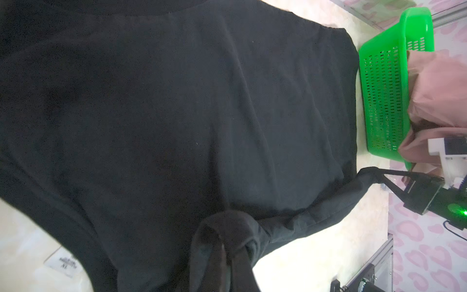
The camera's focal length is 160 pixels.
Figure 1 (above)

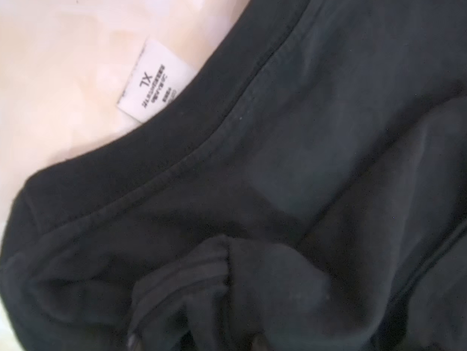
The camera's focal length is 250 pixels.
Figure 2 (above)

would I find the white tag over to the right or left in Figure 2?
left

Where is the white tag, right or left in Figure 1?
left

